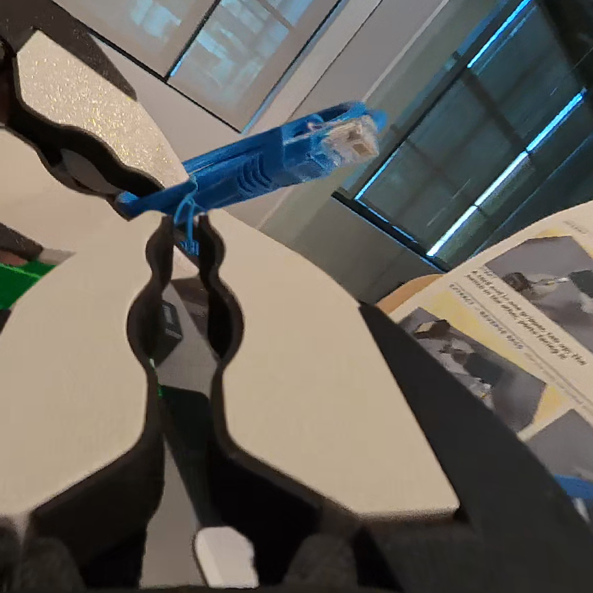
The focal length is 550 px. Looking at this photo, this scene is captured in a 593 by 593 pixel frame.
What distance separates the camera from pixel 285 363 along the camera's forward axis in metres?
0.087

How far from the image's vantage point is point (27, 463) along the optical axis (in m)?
0.067

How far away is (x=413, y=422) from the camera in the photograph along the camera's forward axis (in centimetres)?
8.1

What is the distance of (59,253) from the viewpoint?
0.159 m

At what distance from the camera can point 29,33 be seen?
6.41 inches

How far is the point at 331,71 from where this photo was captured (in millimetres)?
3586

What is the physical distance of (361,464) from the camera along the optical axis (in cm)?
7.4

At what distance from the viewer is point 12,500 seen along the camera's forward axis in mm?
62

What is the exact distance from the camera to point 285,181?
0.154 m

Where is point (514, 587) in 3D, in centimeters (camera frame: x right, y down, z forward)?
(2.1, 2.9, 6.5)
